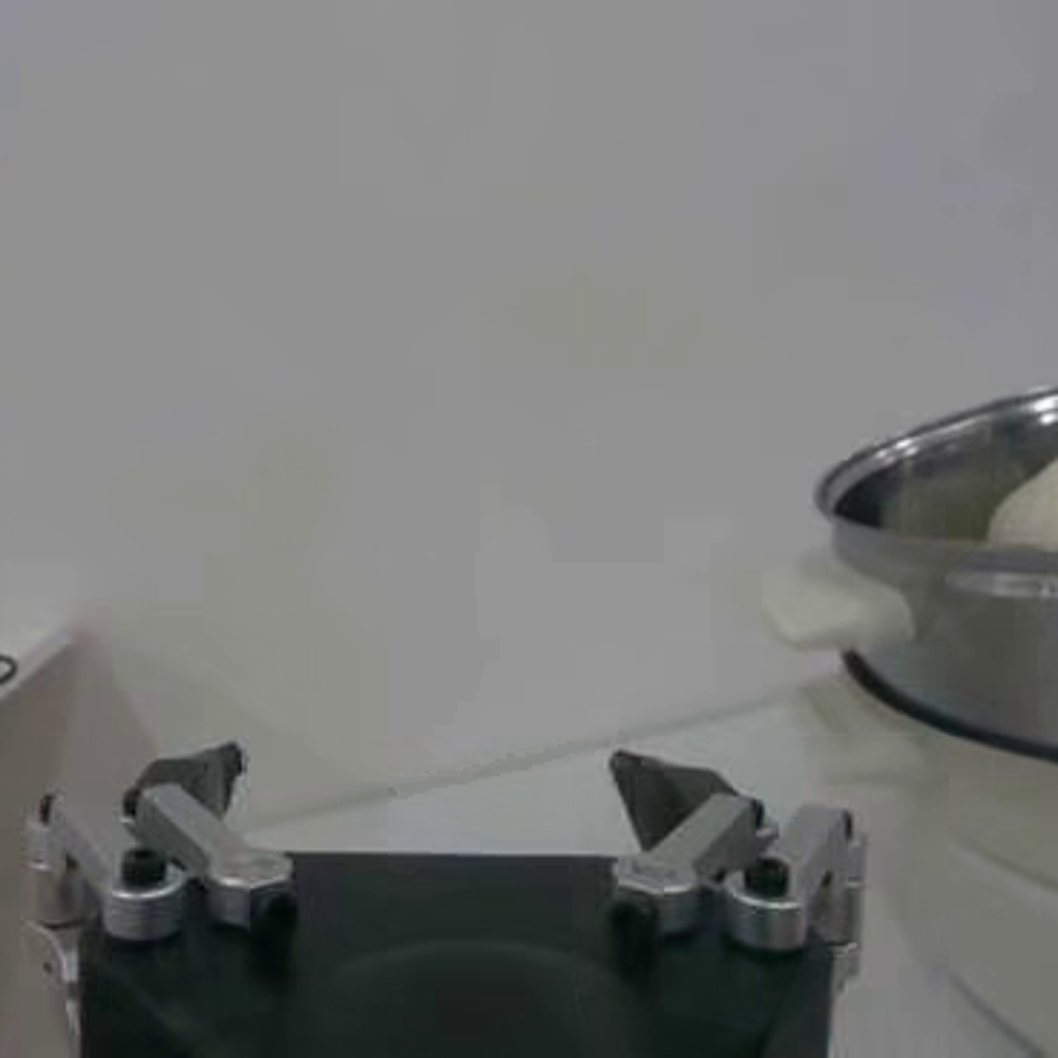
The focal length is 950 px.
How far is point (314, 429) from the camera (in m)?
0.721
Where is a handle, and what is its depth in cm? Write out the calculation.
Pixel: (838, 610)
Edges: (763, 600), (904, 600)
Apparent span = 904 - 763 = 141 px
Physical span ≈ 5.6 cm
Distance = focal length · physical span / apparent span = 950 · 5.6 / 141 = 37.7 cm
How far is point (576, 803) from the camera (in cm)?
66.2
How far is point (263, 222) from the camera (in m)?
0.697
